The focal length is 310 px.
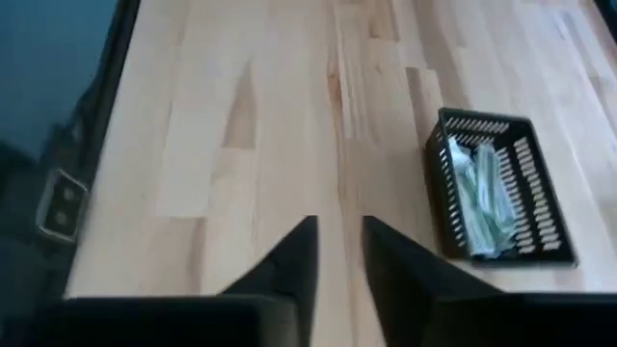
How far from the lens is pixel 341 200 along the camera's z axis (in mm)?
308

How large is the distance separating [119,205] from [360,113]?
25.4 cm

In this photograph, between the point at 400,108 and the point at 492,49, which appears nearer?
the point at 400,108

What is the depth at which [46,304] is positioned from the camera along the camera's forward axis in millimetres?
228

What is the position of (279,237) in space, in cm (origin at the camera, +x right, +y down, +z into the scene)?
(-3.2, 5.7, 28.2)

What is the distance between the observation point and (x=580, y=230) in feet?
1.18

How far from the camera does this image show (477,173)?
0.33 meters

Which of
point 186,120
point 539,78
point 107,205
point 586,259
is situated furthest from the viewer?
point 539,78

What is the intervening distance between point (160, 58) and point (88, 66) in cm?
6.6

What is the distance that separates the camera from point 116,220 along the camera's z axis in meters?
0.26

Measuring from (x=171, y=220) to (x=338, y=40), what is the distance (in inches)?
11.16

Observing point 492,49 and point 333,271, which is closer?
point 333,271

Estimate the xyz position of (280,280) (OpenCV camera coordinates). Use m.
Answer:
(-0.007, 0.021, 0.063)

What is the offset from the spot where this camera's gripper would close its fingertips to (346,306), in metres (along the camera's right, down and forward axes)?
(0.017, 0.097, 0.163)

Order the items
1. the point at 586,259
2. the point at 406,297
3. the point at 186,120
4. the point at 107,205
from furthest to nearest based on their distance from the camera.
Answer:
1. the point at 586,259
2. the point at 186,120
3. the point at 107,205
4. the point at 406,297

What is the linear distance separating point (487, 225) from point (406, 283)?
0.952 ft

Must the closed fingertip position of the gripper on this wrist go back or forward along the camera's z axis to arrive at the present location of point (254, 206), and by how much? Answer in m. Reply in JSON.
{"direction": "forward", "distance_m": 0.178}

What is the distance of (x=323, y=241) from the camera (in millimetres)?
289

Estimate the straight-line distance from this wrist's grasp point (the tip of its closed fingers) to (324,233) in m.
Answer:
0.19

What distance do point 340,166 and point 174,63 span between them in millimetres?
204

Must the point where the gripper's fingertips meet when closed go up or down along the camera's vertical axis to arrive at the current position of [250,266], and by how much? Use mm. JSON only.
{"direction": "down", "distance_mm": 61}

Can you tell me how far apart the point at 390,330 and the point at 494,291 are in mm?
29

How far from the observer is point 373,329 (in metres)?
0.27

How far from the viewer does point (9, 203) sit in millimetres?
202

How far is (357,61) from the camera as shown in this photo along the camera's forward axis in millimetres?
381

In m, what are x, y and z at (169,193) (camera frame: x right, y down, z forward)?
(-0.128, 0.017, 0.275)

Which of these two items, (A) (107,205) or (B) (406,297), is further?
(A) (107,205)
